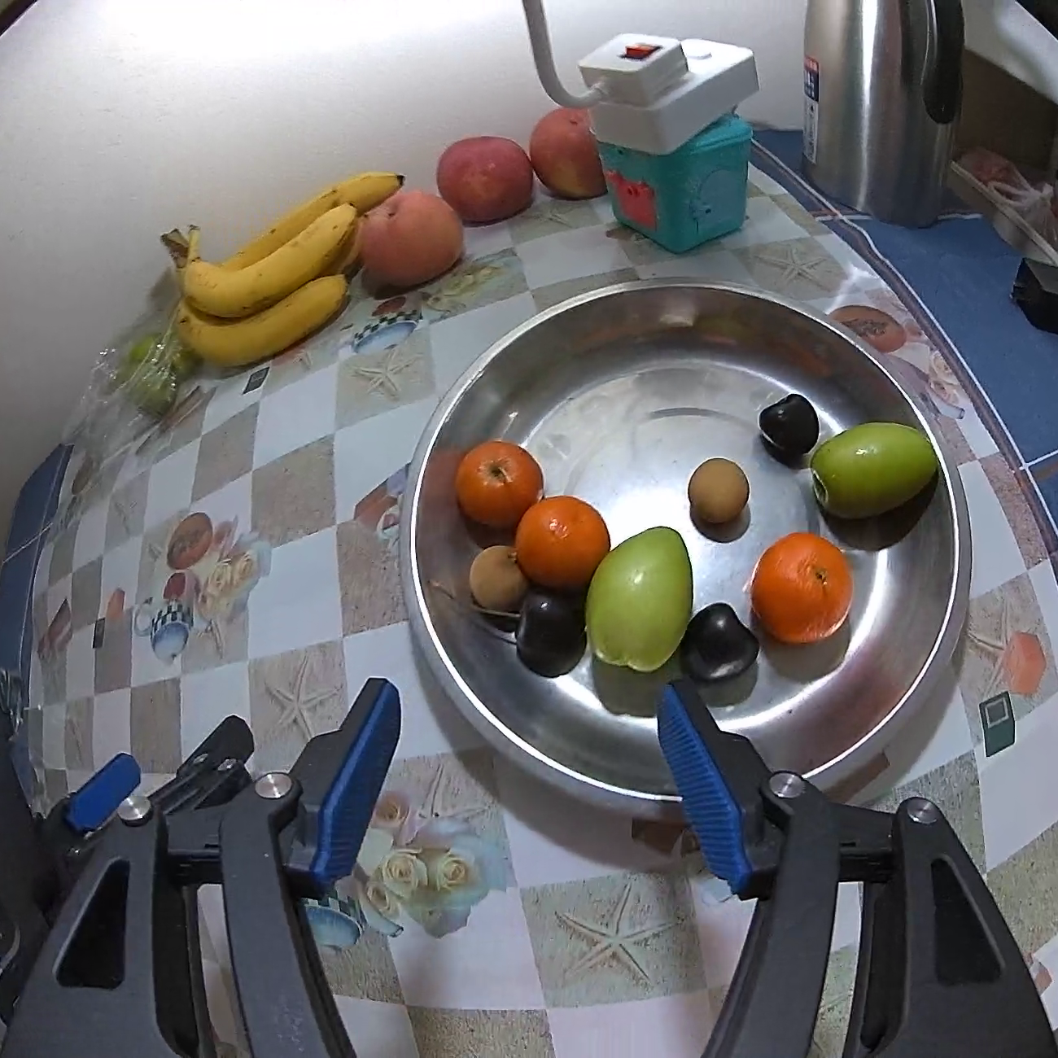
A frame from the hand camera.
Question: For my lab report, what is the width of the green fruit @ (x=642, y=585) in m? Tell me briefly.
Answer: 0.036m, roughly.

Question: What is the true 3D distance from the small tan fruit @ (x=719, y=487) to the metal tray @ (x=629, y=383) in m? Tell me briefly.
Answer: Close to 0.079m.

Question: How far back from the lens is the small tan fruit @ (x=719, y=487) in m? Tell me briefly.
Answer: Maybe 0.179m.

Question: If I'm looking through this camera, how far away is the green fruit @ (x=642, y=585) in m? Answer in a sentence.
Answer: I'd say 0.159m.

